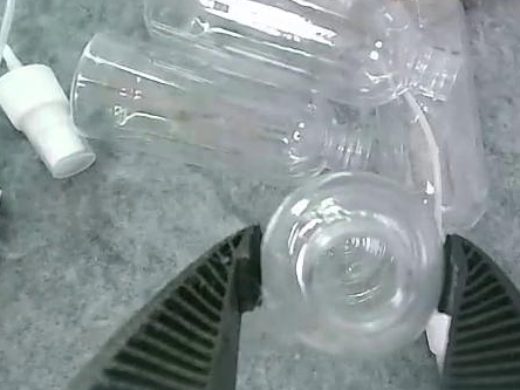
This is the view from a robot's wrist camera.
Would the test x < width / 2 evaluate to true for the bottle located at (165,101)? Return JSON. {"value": "yes"}
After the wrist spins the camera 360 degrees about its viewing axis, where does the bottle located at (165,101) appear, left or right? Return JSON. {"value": "left"}
